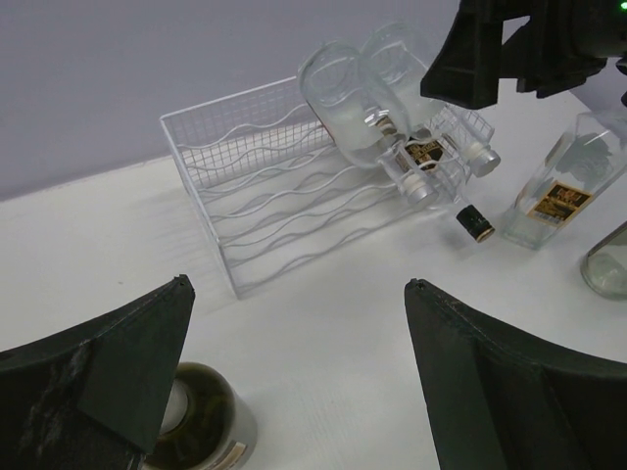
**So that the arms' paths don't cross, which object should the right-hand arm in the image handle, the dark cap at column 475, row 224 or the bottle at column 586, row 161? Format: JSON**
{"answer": "the bottle"}

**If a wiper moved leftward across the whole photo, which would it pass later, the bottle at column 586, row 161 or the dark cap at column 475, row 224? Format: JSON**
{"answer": "the dark cap"}

